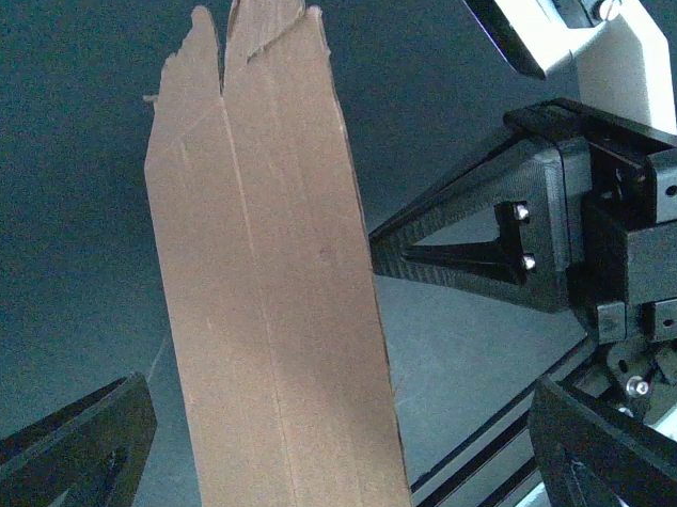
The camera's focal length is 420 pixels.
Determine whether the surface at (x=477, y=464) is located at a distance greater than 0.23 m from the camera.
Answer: Yes.
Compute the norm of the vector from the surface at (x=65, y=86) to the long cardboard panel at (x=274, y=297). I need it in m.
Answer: 0.214 m.
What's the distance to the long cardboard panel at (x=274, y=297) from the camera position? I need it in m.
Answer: 0.136 m.
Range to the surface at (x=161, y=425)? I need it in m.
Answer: 0.249 m.
